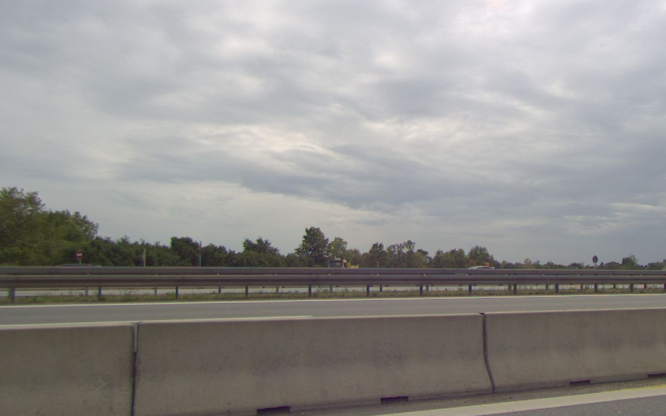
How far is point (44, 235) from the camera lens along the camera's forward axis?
220 feet

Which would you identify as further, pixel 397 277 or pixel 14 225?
pixel 14 225

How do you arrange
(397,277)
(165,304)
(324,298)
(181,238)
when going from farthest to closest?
(181,238) > (397,277) > (324,298) > (165,304)

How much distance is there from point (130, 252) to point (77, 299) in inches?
1584

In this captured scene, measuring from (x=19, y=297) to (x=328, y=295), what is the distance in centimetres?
828

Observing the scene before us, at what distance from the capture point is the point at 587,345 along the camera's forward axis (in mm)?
6289

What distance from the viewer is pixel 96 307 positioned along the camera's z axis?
13.8 metres

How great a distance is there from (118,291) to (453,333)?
50.5 ft

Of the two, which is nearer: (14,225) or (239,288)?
(239,288)

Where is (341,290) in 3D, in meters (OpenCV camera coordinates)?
(0.32, 2.70, 18.93)

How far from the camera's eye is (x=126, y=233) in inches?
2299

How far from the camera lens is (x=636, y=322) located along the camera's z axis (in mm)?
6559

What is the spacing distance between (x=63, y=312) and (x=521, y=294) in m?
13.4

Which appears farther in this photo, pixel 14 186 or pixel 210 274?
pixel 14 186

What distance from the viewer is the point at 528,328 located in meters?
6.12

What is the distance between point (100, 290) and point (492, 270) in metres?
15.1

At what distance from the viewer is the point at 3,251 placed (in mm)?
58673

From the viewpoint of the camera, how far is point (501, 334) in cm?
599

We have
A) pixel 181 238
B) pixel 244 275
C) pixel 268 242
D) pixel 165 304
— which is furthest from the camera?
pixel 268 242

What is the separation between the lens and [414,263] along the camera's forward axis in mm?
21995

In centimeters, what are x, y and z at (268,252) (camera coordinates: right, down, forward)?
(-793, 552, 7186)

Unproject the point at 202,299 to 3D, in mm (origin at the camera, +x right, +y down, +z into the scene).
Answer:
(-3557, 2463, 16017)

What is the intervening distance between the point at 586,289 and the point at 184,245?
4673 cm
